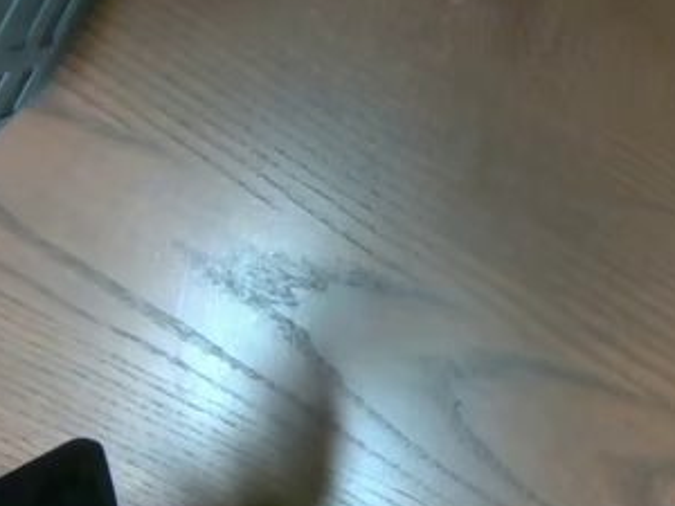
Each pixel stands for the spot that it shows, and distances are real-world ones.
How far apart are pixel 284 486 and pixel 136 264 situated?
129mm

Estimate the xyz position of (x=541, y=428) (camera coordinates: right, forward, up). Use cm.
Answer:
(9.9, 34.6, -8.5)

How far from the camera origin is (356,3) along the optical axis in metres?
0.307

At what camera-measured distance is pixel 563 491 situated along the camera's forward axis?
13.90 inches

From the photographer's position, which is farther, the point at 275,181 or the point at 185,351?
the point at 185,351

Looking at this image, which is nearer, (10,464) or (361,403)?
(361,403)

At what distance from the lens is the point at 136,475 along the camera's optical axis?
14.94 inches

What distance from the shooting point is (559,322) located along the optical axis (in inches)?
13.04

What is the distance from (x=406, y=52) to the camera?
1.015 ft

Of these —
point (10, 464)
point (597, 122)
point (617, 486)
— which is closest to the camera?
point (597, 122)

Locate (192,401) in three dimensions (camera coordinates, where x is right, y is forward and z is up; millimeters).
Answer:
(-67, 365, -70)

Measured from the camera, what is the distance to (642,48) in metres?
0.295

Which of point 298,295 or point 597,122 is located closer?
point 597,122

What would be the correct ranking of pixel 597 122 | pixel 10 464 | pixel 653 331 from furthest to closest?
pixel 10 464 → pixel 653 331 → pixel 597 122

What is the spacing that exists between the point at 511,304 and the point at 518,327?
1.2cm

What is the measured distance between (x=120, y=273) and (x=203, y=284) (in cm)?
3.8

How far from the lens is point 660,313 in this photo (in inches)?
12.74

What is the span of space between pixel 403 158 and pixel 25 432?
0.737 feet

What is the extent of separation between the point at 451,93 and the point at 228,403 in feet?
0.589

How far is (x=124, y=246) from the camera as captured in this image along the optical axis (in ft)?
1.143

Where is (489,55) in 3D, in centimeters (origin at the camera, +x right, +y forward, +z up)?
(6.5, 30.5, 8.5)

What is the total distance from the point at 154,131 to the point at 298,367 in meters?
0.125

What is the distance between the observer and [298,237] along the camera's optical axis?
1.105 ft
